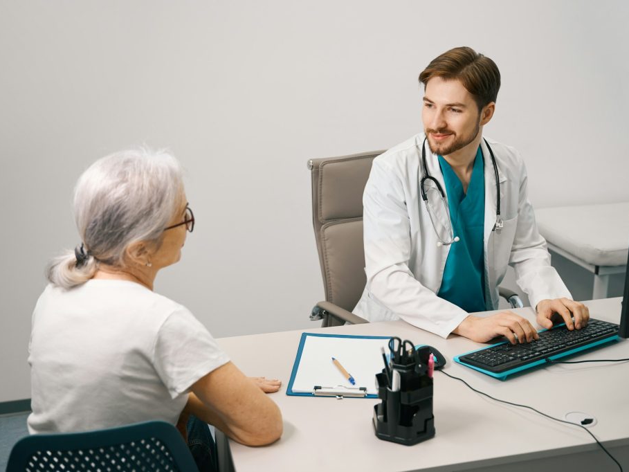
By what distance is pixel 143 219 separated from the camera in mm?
1166

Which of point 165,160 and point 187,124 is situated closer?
point 165,160

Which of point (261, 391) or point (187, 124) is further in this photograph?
point (187, 124)

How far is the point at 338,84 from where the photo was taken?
2.62 metres

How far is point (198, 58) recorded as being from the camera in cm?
251

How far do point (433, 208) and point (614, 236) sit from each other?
0.91 m

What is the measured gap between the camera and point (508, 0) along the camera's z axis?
2633mm

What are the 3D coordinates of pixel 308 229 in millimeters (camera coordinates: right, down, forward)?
(-27, -28, 2773)

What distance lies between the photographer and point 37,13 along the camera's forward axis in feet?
7.77

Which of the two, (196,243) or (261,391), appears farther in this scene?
(196,243)

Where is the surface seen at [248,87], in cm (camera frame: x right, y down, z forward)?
(-26, -59, 256)

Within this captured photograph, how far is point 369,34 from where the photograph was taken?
2.60 m

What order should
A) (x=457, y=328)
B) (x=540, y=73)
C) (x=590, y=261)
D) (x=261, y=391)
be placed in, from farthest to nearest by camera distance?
(x=540, y=73) > (x=590, y=261) > (x=457, y=328) > (x=261, y=391)

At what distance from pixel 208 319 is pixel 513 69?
1.68m

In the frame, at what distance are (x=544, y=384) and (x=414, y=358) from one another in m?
0.36

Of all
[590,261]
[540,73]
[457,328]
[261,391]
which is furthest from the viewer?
[540,73]

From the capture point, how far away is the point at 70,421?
1127mm

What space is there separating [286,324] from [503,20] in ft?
5.23

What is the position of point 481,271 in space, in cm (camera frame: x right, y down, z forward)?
(52, 11, 200)

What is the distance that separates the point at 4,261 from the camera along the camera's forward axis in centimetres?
256

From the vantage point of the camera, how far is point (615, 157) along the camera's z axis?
2847 millimetres

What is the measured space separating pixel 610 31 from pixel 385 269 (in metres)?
1.68

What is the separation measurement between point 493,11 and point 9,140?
1.98 meters
